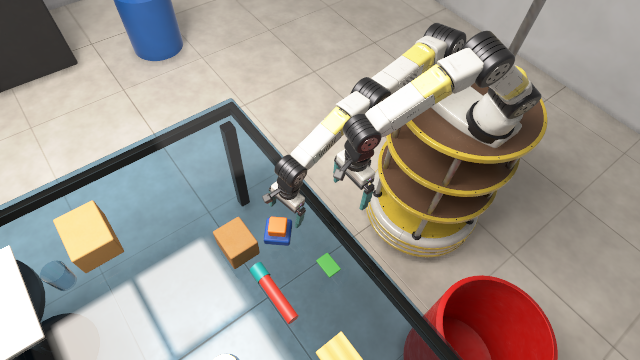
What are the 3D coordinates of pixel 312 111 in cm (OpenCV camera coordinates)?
(-5.1, -46.7, 270.5)

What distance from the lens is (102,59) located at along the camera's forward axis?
114.31 inches

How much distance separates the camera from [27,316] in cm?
118.2

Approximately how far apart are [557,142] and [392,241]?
145.9cm

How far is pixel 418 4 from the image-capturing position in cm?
348.4

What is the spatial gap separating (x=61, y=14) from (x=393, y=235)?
3.148m

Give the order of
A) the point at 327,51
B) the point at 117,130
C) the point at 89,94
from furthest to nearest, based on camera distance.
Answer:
the point at 327,51
the point at 89,94
the point at 117,130

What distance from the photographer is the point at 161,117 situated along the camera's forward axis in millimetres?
2614

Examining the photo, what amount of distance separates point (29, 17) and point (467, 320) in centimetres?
307.5

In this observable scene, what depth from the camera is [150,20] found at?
2653 mm

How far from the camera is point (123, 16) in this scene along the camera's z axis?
2.646 m

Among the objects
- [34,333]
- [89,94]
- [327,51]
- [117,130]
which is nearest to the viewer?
[34,333]

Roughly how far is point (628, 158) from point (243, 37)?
284.4 cm

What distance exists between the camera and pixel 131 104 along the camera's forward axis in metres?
2.667

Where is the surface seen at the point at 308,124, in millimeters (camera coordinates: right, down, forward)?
(-76, -369, 2637)

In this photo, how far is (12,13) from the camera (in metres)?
2.400

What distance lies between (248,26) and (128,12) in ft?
3.015

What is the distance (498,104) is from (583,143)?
1.804 meters

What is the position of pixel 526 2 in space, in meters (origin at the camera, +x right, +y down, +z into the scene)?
(1.506, -1.295, 2.896)

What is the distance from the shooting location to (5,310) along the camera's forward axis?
1.189m

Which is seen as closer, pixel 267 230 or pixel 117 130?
pixel 267 230

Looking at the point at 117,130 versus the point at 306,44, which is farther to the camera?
the point at 306,44

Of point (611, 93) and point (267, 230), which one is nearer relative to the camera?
point (267, 230)
